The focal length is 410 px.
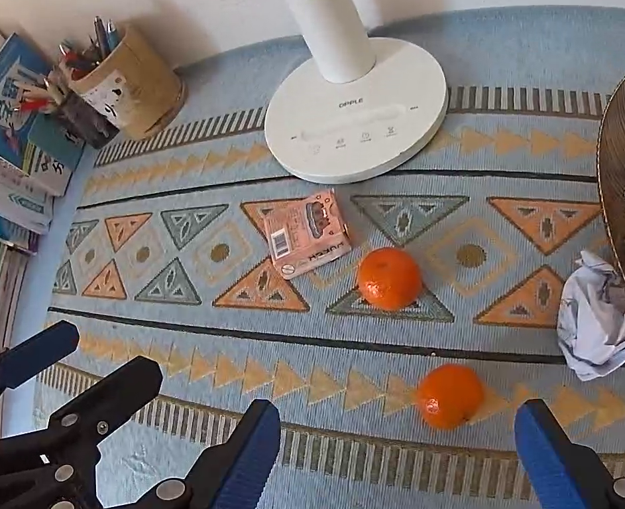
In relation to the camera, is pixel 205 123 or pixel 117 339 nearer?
pixel 117 339

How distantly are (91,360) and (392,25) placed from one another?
435mm

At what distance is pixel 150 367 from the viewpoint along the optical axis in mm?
154

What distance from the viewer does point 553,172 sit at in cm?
24.7

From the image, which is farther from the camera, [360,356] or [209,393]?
[209,393]

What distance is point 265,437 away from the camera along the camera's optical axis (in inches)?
4.12

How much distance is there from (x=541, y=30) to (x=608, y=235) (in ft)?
0.775

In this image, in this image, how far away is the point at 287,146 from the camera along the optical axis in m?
0.327

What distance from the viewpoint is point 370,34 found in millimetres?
357

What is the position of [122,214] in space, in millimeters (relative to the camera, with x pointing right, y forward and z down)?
(-210, 416, -48)

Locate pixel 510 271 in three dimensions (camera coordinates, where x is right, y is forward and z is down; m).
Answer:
(0.124, 0.236, 0.009)

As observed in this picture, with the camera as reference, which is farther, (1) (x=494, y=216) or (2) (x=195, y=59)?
(2) (x=195, y=59)

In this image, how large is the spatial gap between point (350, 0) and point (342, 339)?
25.1 centimetres

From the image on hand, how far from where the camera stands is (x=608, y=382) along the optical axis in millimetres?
186

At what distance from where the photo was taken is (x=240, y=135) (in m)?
0.379

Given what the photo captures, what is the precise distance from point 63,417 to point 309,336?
0.182 m

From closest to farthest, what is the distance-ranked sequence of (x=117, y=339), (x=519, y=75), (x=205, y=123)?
(x=519, y=75), (x=117, y=339), (x=205, y=123)

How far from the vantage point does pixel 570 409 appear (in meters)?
0.191

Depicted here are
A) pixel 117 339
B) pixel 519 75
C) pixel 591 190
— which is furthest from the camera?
pixel 117 339

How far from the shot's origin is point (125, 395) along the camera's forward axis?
0.139m

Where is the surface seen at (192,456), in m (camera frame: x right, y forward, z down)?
(-0.099, 0.280, 0.150)

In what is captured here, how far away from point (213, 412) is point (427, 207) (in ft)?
0.708

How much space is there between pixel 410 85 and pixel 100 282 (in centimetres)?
35.2
